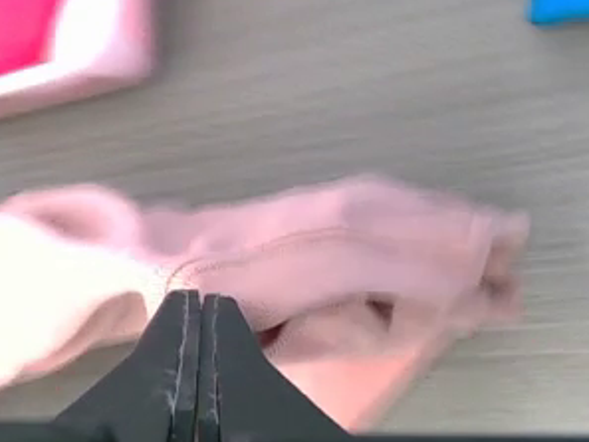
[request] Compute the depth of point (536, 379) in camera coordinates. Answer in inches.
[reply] The camera is 17 in from point (536, 379).
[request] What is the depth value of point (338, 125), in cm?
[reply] Approximately 53 cm.
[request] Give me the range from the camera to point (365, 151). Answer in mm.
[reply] I'd say 513 mm.
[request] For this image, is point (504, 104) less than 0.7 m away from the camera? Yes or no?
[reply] yes
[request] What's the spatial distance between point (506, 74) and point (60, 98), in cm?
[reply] I'd say 35 cm.
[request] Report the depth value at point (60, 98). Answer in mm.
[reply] Point (60, 98) sits about 627 mm away.
